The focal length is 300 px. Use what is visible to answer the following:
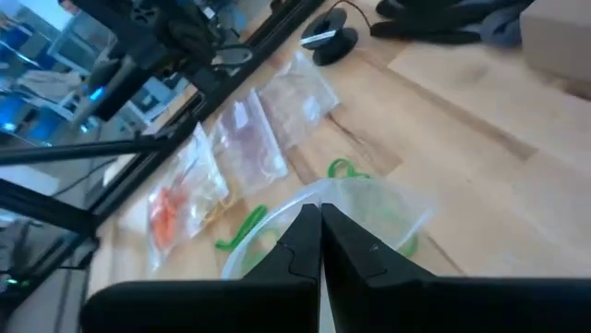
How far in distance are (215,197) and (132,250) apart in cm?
19.8

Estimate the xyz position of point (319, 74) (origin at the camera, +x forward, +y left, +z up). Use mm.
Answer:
(390, -34, 119)

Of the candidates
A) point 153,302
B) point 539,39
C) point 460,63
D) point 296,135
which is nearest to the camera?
point 153,302

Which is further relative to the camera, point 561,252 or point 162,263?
point 162,263

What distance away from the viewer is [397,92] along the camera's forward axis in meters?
0.299

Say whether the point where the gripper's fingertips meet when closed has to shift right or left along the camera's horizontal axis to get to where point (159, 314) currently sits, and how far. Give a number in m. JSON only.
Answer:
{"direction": "left", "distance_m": 0.027}

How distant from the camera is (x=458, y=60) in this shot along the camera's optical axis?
0.274 m

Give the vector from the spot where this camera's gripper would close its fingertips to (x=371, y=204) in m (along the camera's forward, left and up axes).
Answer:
(0.145, -0.056, -0.014)

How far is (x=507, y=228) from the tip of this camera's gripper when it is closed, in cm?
15.0

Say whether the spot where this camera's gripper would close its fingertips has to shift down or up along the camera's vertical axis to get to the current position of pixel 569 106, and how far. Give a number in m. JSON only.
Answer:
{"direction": "up", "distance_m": 0.059}

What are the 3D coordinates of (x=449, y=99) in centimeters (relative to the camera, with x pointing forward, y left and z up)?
(26.0, -13.6, 5.8)

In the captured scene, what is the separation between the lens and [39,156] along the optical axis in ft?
1.422

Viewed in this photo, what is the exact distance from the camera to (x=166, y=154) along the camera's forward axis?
0.529 metres

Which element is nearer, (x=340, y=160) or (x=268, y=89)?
(x=340, y=160)

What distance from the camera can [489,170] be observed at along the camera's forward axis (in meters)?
0.212

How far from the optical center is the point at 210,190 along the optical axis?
14.88 inches

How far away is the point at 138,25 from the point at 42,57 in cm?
335.8

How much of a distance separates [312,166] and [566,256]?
208 mm

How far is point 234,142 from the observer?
0.407 m

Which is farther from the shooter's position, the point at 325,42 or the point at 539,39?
the point at 325,42

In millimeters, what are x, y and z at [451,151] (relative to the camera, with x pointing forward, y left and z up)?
(236, -125, 12)

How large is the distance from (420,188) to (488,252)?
65mm

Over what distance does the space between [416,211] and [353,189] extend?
0.060 metres

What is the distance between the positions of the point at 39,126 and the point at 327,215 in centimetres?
431.5

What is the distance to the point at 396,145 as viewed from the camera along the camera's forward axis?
269 mm

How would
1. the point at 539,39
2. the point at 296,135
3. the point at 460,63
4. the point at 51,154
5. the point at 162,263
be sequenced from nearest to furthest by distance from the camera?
the point at 539,39 < the point at 460,63 < the point at 296,135 < the point at 162,263 < the point at 51,154

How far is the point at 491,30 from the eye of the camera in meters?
0.248
